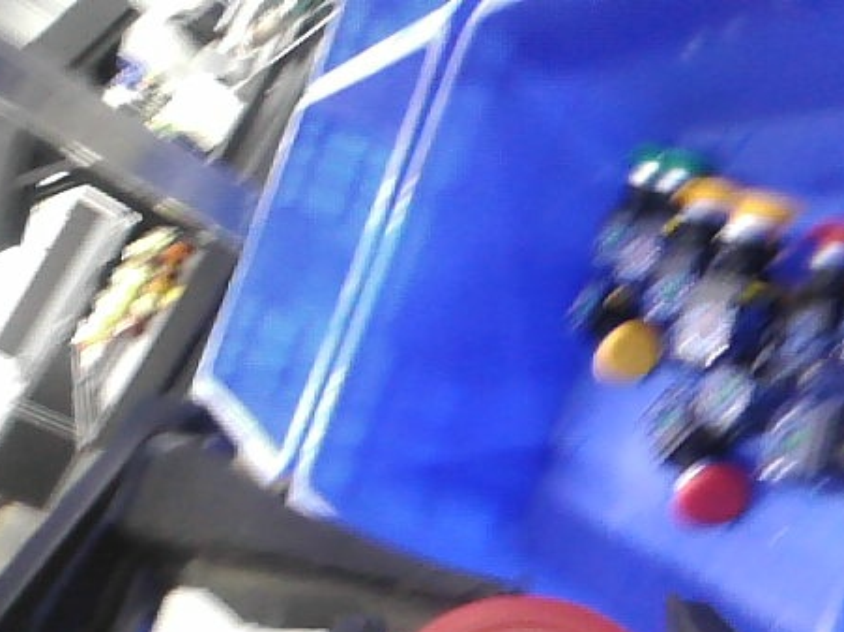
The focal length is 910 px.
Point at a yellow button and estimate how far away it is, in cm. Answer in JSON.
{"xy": [631, 350], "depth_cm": 55.0}
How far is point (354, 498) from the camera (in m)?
0.577
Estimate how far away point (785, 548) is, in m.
0.427
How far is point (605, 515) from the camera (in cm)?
55.3
